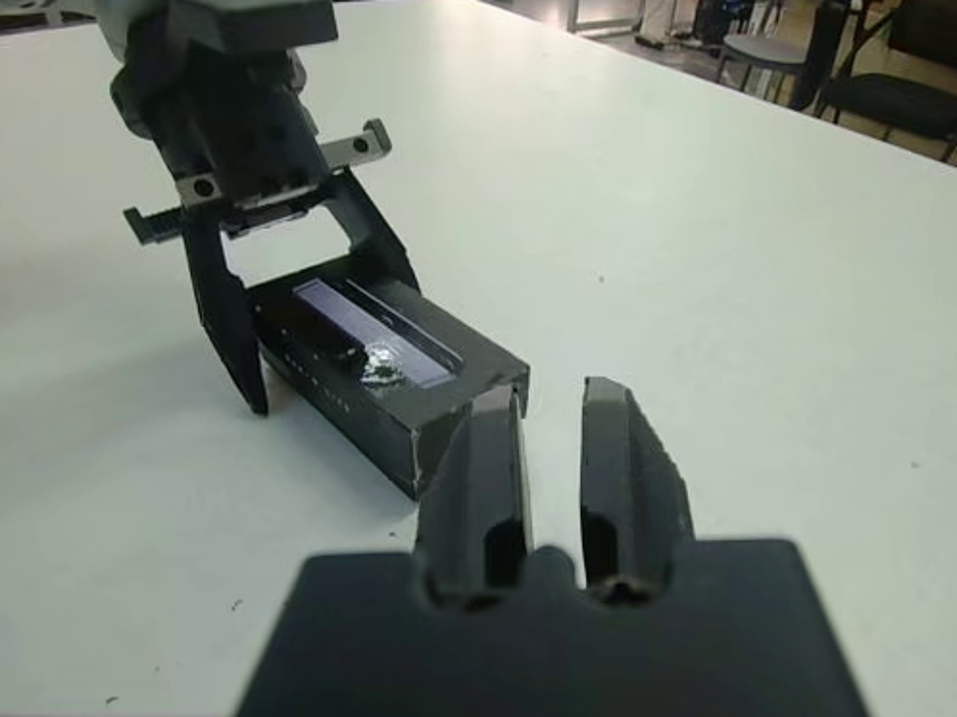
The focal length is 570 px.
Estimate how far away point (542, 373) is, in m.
0.261
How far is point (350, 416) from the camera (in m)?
0.206
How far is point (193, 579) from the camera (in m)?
0.176
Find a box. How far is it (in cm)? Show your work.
Pixel: (381, 360)
Edges: (325, 415), (429, 304)
Apparent span = sqrt((429 - 325)**2 + (415 - 304)**2) = 152 px
Real span ~ 5.9 cm
Distance = focal length * real span / apparent span = 570 * 5.9 / 152 = 22.1 cm
